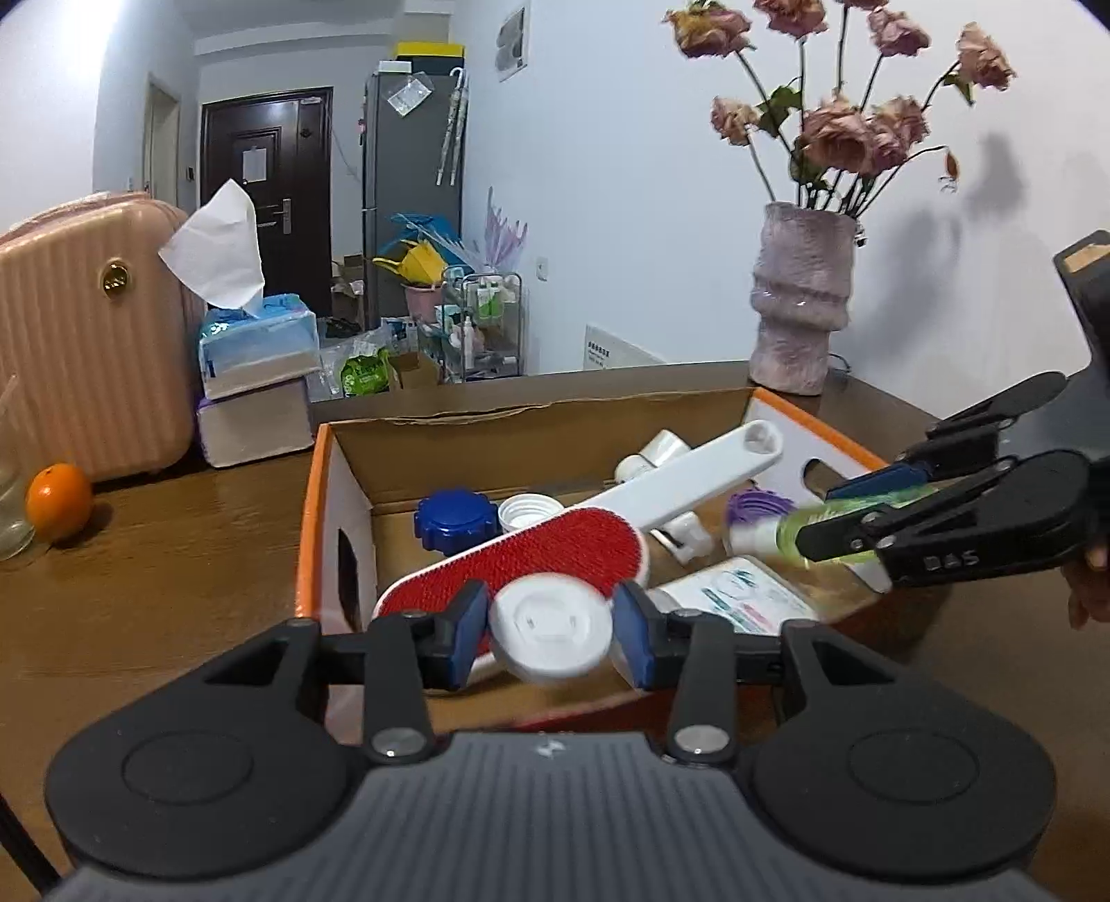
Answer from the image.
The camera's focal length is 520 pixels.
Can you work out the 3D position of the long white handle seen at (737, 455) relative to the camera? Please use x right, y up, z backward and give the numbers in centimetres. (9.7, 0.4, -25.9)
